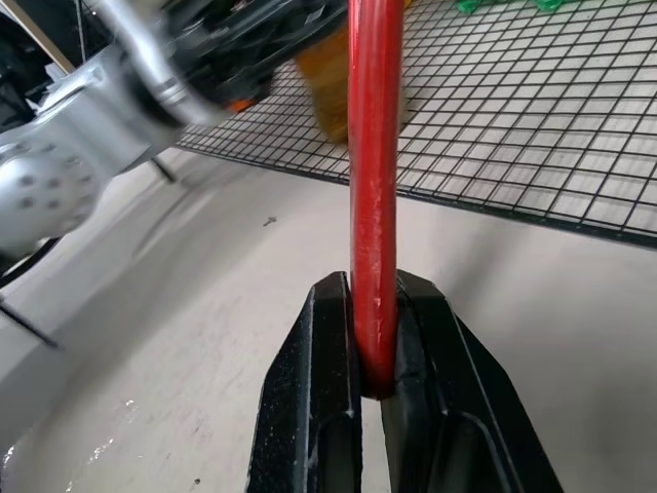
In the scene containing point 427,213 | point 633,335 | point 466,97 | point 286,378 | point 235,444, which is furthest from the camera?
point 466,97

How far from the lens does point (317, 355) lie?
0.214 feet

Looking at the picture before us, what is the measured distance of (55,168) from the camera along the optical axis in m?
0.22

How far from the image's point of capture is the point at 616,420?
0.337 ft

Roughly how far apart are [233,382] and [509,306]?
4.47 inches

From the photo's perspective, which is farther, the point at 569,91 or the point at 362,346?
the point at 569,91

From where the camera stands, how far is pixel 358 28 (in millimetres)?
62

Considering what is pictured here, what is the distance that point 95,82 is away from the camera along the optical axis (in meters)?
0.21

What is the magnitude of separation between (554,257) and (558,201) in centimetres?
2.8

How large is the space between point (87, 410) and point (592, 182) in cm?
25.0

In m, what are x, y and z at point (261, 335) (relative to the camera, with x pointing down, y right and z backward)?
(0.040, -0.029, -0.181)

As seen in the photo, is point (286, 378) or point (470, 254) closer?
point (286, 378)

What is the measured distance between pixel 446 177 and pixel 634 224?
78 millimetres

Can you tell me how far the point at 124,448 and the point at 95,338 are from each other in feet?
0.28

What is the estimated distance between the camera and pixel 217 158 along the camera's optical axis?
0.32 metres

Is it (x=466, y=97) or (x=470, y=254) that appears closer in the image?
(x=470, y=254)

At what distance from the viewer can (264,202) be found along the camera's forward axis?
0.25 m

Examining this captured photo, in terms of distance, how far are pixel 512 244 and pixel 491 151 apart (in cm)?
6.0

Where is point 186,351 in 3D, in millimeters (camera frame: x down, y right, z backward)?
(51, -68, -195)

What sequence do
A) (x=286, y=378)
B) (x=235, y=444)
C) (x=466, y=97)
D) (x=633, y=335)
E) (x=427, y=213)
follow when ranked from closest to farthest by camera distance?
1. (x=286, y=378)
2. (x=633, y=335)
3. (x=235, y=444)
4. (x=427, y=213)
5. (x=466, y=97)

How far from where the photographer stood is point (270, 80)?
199 millimetres

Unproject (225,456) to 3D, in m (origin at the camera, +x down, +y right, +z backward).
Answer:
(0.079, -0.038, -0.150)

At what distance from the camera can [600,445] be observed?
10.1 cm
